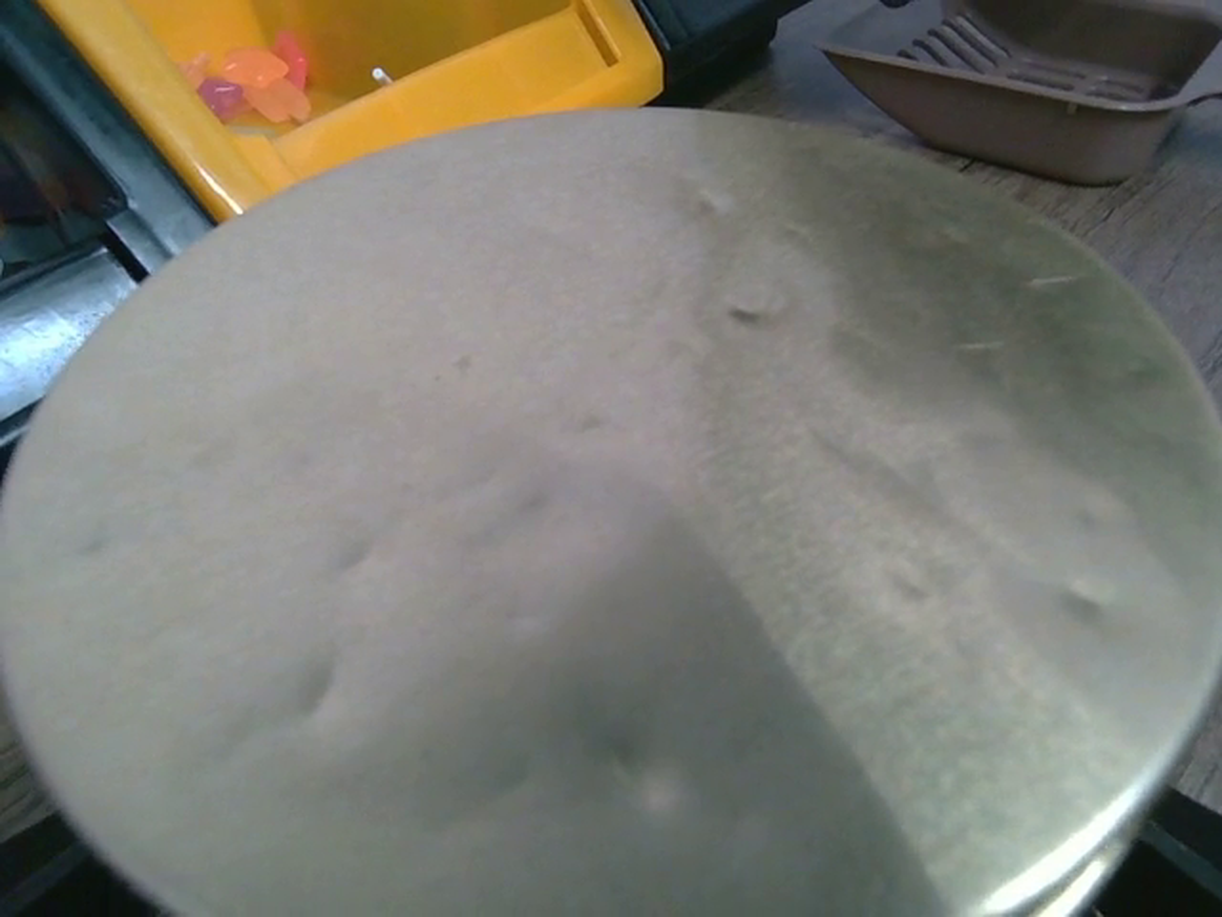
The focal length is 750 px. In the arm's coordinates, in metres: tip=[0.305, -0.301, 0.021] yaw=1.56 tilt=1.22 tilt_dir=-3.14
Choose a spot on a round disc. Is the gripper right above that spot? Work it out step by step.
Round disc: at (611, 518)
Spot straight below the gripper: (623, 737)
Error right in the image ≈ 0.002 m
Error up in the image ≈ -0.014 m (measured parallel to the ground, though from here the point appears above the landing spot)
Image right, in the arm's axes = (cos(yaw), sin(yaw)) = (cos(1.56), sin(1.56)) = (0.011, 1.000)
Image up, in the arm's axes = (-sin(yaw), cos(yaw)) = (-1.000, 0.011)
Move = error right · image right + error up · image up = 0.002 · (0.011, 1.000) + (-0.014) · (-1.000, 0.011) = (0.014, 0.002) m
Goal = tip + move = (0.305, -0.301) + (0.014, 0.002) = (0.319, -0.299) m
Length of the move = √(0.014² + 0.002²) = 0.014 m
Lined up (within 0.02 m)? 0.014 < 0.02, so yes
